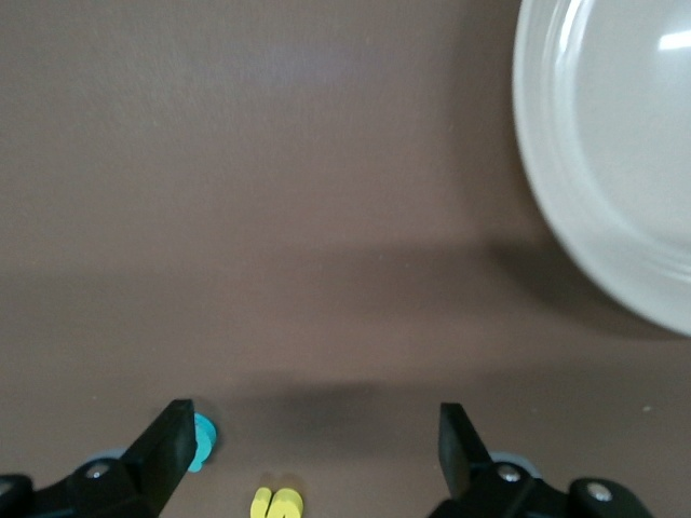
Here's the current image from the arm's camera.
Looking at this photo, would you say the surface at (190, 491) is nearer to the camera than the surface at (648, 163)? no
So how far away from us is the surface at (239, 234) in this picture in cm? Leave out the unit. 17.9
So how far away from us is the surface at (262, 312) in this picture in cm? Leave out the unit. 18.6
The surface at (161, 256) closer than 40 cm to the lens? yes
In this picture, how far from the camera is the surface at (388, 463) in cm? Leave out the unit. 19.8
Say the depth of the surface at (559, 410). Give it in cm. Leave out the unit. 18.8
How much is the distance from the surface at (648, 163) to the surface at (190, 491) in cm? Leave out the unit. 25.2
